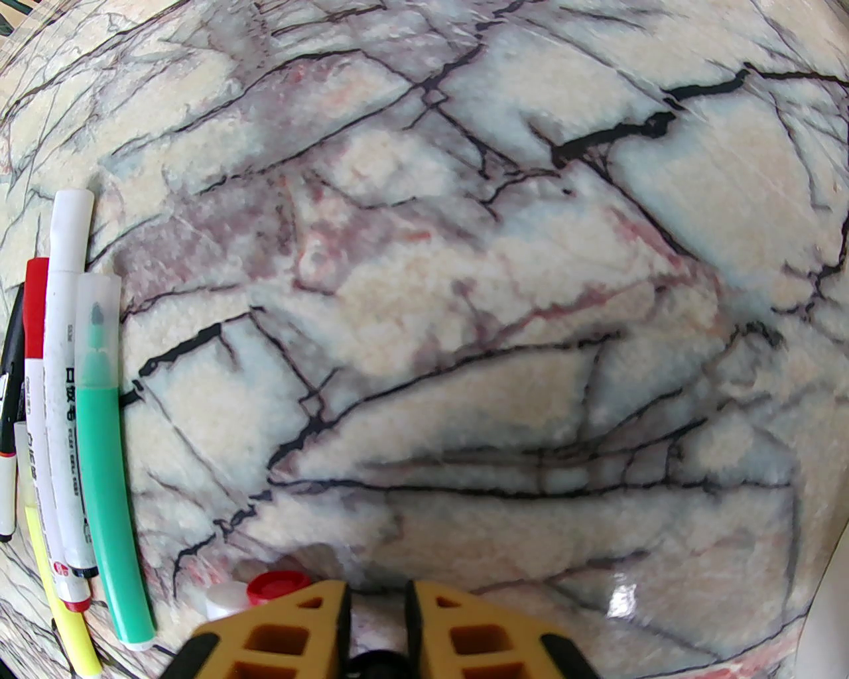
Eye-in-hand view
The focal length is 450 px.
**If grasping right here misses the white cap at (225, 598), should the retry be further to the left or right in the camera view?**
left

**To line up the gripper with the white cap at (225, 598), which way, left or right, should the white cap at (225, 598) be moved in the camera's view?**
right

